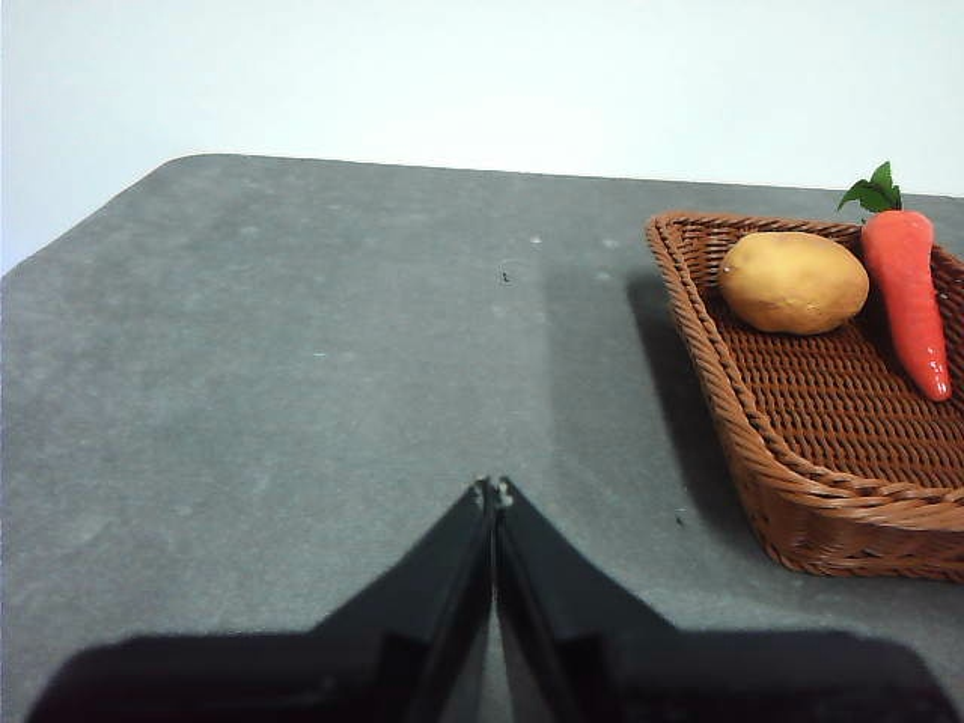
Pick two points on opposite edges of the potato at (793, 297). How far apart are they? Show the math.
True size ≈ 6.1 cm
Edge pixels: (793, 232), (793, 333)
Apparent size = 333 - 232 = 101 px
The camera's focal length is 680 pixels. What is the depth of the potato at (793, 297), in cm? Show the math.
Depth = focal length * true size / apparent size = 680 * 6.1 / 101 = 41.1 cm
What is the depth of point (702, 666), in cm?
5.4
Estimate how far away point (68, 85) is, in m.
0.676
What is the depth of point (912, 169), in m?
0.717
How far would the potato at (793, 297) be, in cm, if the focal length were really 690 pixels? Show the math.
Depth = focal length * true size / apparent size = 690 * 6.1 / 101 = 41.7 cm
